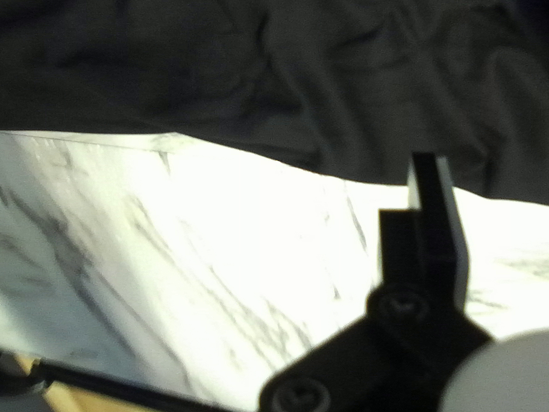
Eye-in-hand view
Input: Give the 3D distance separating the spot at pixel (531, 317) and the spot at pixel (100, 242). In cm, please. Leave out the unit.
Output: 32.5
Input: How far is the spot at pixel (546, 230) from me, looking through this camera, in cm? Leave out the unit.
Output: 33.1
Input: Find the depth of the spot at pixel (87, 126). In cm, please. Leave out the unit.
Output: 41.6
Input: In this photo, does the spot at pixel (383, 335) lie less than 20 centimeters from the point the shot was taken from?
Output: yes
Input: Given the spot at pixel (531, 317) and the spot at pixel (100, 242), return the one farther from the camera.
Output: spot at pixel (100, 242)
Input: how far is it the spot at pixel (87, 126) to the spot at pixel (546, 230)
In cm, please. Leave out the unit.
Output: 27.9
